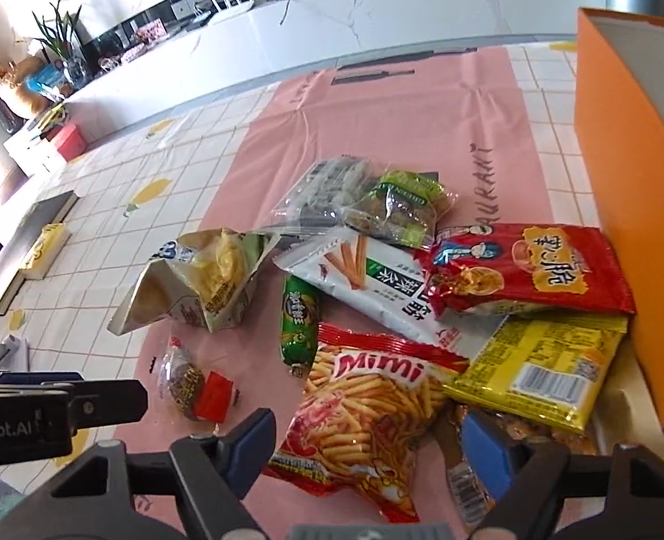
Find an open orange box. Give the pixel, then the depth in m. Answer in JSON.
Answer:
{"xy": [648, 205], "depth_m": 0.157}

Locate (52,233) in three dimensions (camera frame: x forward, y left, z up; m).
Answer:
(0.452, 0.352, 0.056)

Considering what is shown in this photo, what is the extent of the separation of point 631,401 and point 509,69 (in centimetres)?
38.7

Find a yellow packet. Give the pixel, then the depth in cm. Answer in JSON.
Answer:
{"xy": [542, 365], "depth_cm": 17.0}

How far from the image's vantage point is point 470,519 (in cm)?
16.2

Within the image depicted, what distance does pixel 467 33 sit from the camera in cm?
141.8

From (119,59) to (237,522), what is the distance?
2241mm

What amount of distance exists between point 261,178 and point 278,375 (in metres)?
0.21

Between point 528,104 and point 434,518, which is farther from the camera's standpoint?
point 528,104

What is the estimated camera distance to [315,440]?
0.549 ft

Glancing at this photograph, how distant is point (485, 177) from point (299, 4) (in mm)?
1483

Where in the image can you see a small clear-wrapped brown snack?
(188, 383)

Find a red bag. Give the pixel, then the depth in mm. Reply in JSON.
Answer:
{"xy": [528, 274], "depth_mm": 203}

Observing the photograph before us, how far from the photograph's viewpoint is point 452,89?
1.324ft

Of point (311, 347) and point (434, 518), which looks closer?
point (434, 518)

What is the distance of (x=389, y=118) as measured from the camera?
1.288ft

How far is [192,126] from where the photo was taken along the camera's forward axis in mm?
538

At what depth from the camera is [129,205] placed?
45.3 cm

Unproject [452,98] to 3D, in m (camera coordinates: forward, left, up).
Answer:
(0.390, -0.115, 0.174)

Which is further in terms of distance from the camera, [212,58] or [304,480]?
[212,58]

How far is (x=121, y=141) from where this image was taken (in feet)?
2.02
